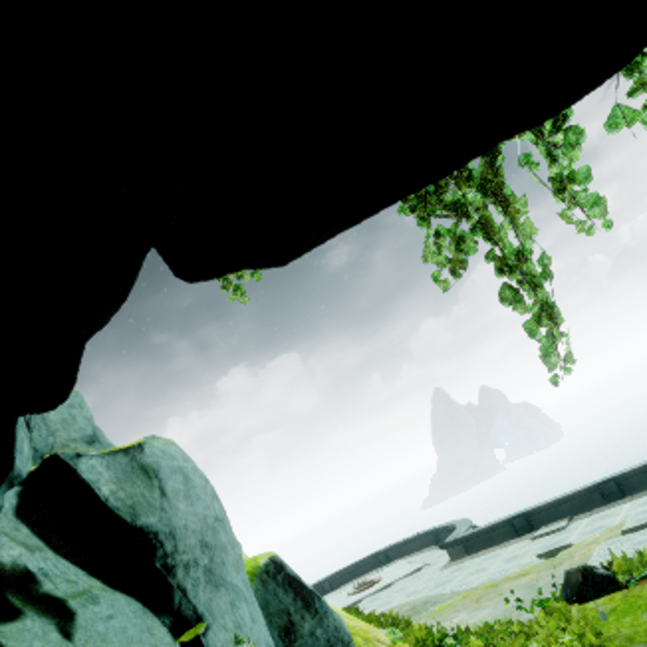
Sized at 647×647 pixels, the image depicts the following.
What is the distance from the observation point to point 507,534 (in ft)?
82.1

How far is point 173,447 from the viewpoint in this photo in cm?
650

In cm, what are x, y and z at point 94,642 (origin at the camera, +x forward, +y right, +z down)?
(412, -162, 223)

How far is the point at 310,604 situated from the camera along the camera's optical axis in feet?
22.3

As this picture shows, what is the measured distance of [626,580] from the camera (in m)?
8.85

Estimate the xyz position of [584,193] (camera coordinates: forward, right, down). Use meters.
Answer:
(5.98, 2.30, -1.11)

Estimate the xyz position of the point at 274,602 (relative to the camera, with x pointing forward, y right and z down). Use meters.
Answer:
(6.61, -0.54, 3.07)

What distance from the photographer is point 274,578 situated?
680cm

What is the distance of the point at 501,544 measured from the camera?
24.9 meters

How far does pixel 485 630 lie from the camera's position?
36.8 feet

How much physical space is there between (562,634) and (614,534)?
10604 mm

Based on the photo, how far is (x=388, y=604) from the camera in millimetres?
23820

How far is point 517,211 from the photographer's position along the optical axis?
6064 millimetres
